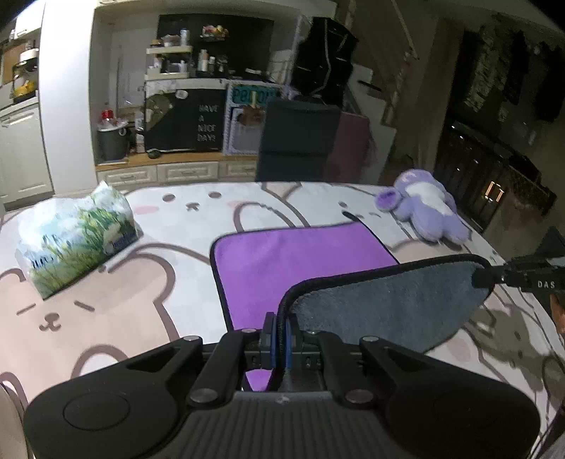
[request] How much more depth does the purple plush toy at <423, 208> have than the tissue pack at <77, 236>, in mm?
[reply] 231mm
[request] How much more depth does the point at <413, 233> have than the point at <317, 360>, in mm?
[reply] 408mm
[request] How much more depth does the point at <212, 166> have than the purple towel at <300, 257>, in mm?
[reply] 1503mm
